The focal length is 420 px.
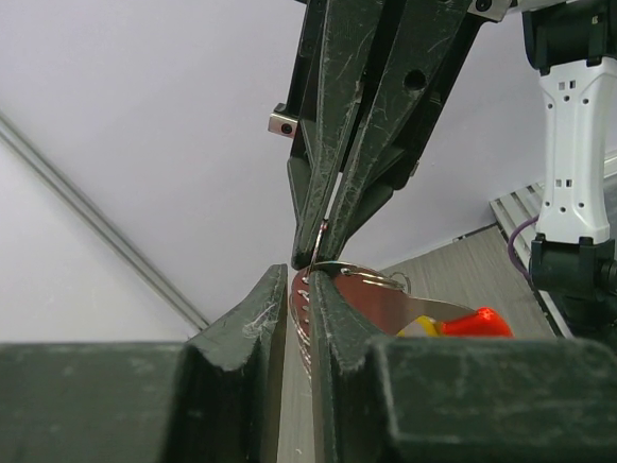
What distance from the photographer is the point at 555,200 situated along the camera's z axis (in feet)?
1.515

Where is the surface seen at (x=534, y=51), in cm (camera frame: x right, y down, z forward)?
(24.3, -19.4, 44.4)

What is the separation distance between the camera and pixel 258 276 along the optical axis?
93.8 centimetres

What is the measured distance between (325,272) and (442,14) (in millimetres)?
101

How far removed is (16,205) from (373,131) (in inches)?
31.32

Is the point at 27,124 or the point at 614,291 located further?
the point at 27,124

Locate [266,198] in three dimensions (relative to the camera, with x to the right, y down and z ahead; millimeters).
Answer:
(-84, -66, 820)

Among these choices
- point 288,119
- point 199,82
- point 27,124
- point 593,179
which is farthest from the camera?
point 27,124

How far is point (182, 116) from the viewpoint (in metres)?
0.733

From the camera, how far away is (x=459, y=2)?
145 millimetres

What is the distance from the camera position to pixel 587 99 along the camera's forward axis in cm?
42.3

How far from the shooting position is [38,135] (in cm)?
76.7

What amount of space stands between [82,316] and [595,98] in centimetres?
84.4

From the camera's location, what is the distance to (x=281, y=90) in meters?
0.699

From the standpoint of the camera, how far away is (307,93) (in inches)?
7.33

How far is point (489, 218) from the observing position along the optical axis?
816 mm

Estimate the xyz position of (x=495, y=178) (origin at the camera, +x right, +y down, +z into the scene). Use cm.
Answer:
(34.6, -9.8, 77.1)

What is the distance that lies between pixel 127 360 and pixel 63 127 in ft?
2.856

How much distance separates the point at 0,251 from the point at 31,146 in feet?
0.730

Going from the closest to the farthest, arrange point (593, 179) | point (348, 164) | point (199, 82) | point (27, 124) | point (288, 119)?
point (348, 164), point (288, 119), point (593, 179), point (199, 82), point (27, 124)

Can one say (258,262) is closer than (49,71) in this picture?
No

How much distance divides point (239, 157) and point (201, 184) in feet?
0.328

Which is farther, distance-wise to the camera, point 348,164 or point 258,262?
point 258,262
